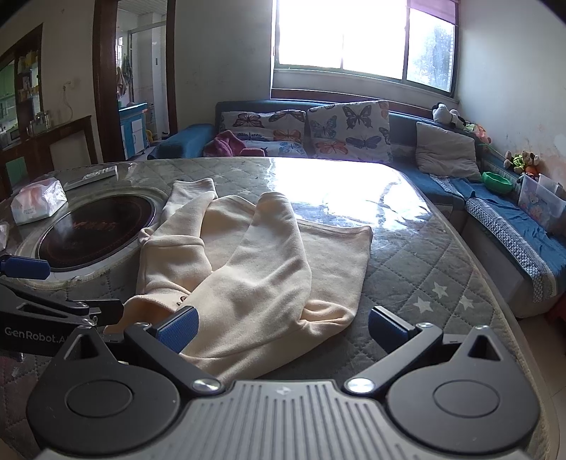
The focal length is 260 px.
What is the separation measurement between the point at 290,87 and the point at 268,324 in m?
2.630

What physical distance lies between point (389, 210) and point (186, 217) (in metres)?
0.317

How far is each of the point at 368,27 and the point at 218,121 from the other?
195.4cm

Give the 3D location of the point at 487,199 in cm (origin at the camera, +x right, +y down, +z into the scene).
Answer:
(134.2, -29.8, 131.7)

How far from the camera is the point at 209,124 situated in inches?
67.00

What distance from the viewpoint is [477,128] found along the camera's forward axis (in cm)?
178.8

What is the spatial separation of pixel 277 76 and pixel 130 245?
252.3 cm

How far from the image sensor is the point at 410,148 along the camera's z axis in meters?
1.809

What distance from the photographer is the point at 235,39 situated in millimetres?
1536

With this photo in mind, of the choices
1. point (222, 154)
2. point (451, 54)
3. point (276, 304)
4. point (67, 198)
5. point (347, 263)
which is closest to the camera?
point (276, 304)

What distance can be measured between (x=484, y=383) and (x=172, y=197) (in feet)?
1.481

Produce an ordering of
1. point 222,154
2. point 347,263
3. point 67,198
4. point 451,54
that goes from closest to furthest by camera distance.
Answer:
point 347,263
point 67,198
point 222,154
point 451,54

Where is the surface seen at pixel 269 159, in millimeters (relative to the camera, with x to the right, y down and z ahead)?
(-33, -207, 614)

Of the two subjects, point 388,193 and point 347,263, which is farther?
point 388,193

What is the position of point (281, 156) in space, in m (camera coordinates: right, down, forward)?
(-0.012, -0.552, 1.576)

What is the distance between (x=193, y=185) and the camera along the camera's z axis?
0.456m

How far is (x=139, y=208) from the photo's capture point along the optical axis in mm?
409

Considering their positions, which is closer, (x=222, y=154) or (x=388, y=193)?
(x=388, y=193)

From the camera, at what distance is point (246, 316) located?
21.1 cm

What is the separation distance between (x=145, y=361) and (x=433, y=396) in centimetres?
7.7

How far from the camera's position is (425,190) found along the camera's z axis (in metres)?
1.389

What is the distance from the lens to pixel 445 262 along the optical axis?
0.304m
